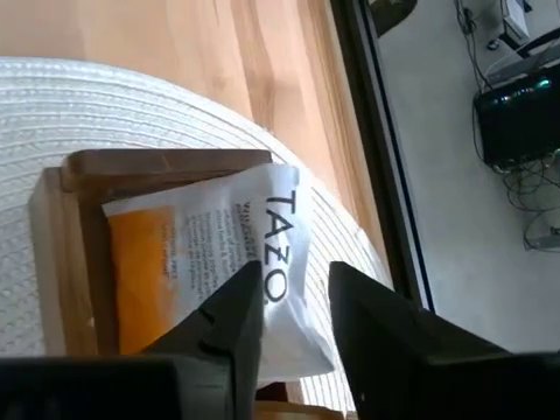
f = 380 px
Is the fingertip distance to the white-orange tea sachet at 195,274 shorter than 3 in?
Yes
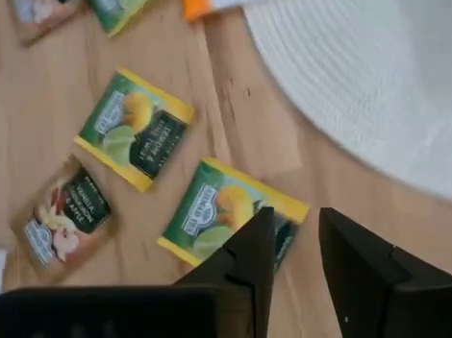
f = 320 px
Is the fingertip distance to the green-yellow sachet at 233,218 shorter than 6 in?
Yes
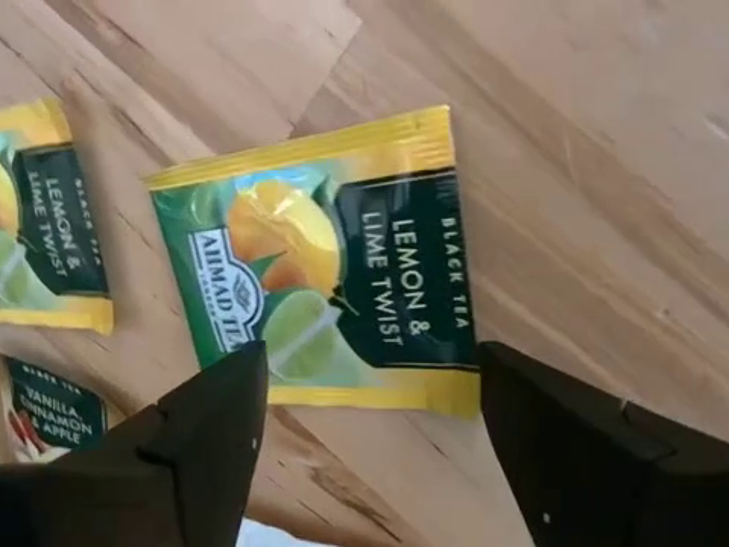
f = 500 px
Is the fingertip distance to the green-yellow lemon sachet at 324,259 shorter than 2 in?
Yes
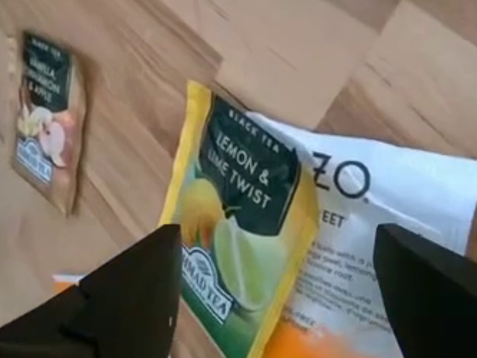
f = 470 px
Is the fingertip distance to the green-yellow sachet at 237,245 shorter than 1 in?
No
